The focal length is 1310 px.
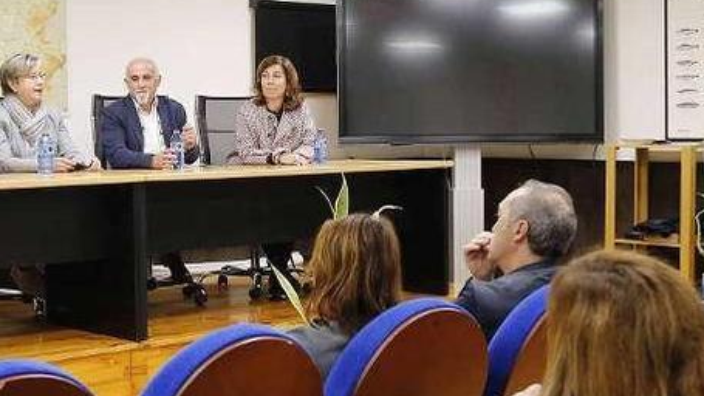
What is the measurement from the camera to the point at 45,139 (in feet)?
19.1

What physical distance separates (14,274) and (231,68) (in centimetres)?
257

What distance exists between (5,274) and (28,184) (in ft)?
5.69

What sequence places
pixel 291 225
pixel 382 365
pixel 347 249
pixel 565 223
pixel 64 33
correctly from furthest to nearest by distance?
1. pixel 64 33
2. pixel 291 225
3. pixel 565 223
4. pixel 347 249
5. pixel 382 365

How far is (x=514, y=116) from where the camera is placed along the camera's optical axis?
8.86 metres

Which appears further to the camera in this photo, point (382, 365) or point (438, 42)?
point (438, 42)

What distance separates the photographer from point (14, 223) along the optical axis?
205 inches

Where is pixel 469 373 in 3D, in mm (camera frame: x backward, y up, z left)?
(-2542, -339, -226)

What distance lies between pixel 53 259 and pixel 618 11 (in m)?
5.02

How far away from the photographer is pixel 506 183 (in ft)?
31.8

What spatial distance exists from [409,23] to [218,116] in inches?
71.4

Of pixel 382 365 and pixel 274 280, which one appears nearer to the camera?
pixel 382 365

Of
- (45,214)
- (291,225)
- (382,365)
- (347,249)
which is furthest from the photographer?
(291,225)

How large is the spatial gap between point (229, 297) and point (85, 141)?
1551mm

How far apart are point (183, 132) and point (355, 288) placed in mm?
3934

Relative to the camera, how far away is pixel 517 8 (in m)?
8.84

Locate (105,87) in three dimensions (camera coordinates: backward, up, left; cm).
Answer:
(-789, 67, 149)

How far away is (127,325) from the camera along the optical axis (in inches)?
215

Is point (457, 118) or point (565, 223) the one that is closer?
point (565, 223)

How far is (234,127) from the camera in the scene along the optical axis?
24.7 feet

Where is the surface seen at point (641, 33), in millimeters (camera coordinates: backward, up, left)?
(-8949, 1089, -1914)

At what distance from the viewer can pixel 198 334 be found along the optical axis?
219 inches

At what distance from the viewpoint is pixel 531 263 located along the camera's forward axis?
338 centimetres
